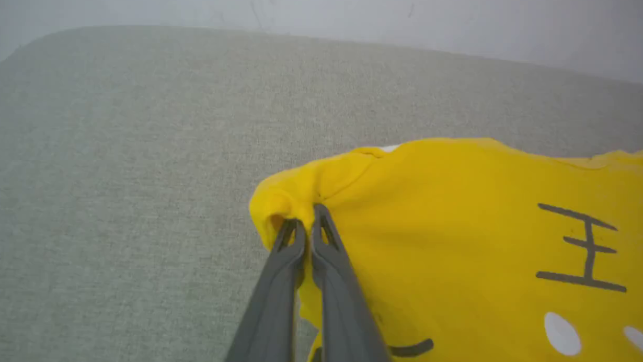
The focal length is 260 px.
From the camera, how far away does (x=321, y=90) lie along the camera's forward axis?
0.792 feet

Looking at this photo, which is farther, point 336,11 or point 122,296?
point 336,11

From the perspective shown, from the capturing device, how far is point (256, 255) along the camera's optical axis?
5.81 inches

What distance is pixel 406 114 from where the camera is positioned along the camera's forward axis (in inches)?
8.96

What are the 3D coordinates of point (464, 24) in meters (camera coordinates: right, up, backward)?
(0.252, 0.276, -0.445)

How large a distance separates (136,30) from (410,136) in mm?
349

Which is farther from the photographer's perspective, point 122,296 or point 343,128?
point 343,128

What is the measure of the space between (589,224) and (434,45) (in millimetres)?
433

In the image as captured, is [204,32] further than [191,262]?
Yes

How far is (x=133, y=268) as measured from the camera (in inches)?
5.48

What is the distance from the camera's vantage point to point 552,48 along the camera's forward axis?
0.475 metres

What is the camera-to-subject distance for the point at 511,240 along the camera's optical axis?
137mm

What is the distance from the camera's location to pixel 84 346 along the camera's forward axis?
0.396 feet

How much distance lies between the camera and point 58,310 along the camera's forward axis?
12.7 centimetres

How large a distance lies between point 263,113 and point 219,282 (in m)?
0.135

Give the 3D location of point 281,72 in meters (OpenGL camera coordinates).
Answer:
(-0.041, 0.110, -0.258)

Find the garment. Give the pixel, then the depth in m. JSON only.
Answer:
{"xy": [454, 239], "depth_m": 0.133}

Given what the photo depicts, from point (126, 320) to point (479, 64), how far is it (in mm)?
389
